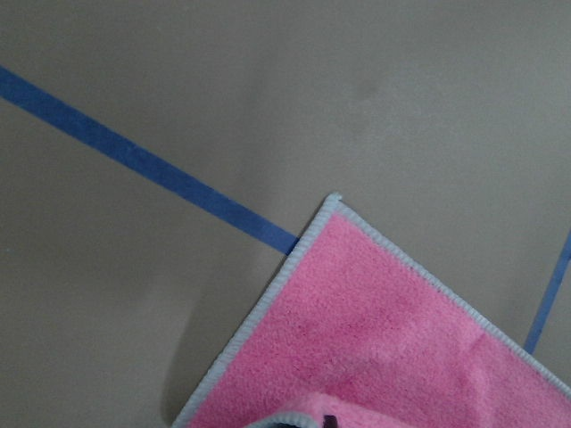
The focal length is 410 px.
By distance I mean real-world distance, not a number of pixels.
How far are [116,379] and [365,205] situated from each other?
0.470ft

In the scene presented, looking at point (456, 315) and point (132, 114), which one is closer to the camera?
point (132, 114)

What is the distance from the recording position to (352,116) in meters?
0.211

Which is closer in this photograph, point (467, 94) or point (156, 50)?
point (156, 50)

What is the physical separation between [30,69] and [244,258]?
11.7cm

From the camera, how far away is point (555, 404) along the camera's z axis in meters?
0.273

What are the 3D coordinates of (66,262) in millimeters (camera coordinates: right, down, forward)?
(-90, 19, 170)

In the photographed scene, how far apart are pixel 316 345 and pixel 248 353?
0.115ft

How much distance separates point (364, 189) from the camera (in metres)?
0.216

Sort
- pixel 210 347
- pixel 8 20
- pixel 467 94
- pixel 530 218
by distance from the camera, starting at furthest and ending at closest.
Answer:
pixel 530 218 > pixel 467 94 > pixel 210 347 > pixel 8 20

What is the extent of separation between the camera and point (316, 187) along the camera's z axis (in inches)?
8.14

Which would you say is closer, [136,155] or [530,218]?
[136,155]

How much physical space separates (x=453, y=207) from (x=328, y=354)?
109mm

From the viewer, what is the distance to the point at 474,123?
0.783ft

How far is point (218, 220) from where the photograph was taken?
19.0cm

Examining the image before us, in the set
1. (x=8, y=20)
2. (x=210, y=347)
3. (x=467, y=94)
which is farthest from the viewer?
(x=467, y=94)

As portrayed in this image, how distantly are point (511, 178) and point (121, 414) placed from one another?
0.246 m

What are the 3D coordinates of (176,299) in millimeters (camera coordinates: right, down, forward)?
(-49, 37, 186)

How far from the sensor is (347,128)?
211mm

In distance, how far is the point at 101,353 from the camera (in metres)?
0.176

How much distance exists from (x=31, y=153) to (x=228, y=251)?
0.090 metres

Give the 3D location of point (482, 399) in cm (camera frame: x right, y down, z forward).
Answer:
(11.8, 11.1, 24.8)

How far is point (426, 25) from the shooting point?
0.224 meters
